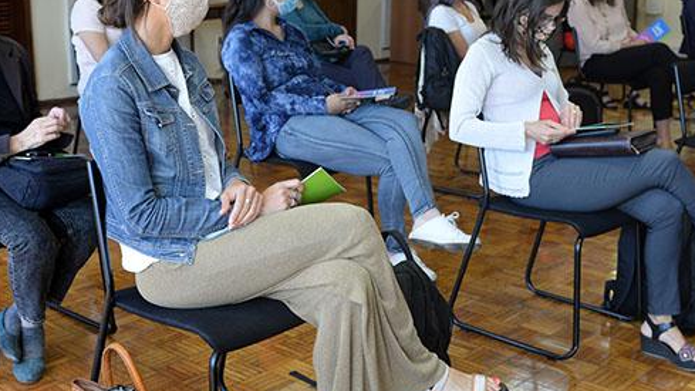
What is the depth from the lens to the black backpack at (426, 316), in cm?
258.8
